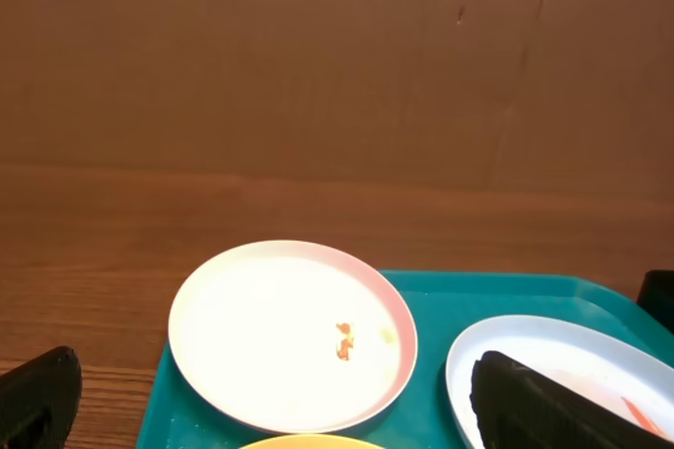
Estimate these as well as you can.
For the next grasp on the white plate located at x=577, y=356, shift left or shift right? Aligning the TCP with the white plate located at x=577, y=356 requires a shift to the right.
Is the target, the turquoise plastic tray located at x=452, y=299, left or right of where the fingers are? Horizontally, the turquoise plastic tray located at x=452, y=299 is offset from the gripper to the right.
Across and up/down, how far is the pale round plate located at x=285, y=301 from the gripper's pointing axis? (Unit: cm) To center the pale round plate located at x=285, y=301 on the tool axis, the gripper moves 0.7 cm right and 14.2 cm down.
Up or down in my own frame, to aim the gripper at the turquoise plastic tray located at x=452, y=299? In the gripper's frame, pointing straight at the turquoise plastic tray located at x=452, y=299 requires the gripper to move down.
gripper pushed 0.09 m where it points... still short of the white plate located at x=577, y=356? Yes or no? yes
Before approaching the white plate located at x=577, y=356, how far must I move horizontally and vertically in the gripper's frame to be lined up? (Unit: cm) To center the white plate located at x=577, y=356 on the tool axis, the gripper moves 24.0 cm right and 16.3 cm down.
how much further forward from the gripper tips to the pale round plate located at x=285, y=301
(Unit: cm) The forward offset of the pale round plate located at x=285, y=301 from the gripper's fingertips along the gripper's pointing direction is 21.7 cm.
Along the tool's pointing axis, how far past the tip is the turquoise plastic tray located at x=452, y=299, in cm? The turquoise plastic tray located at x=452, y=299 lies ahead of the gripper tips, along the gripper axis, by 24.3 cm.
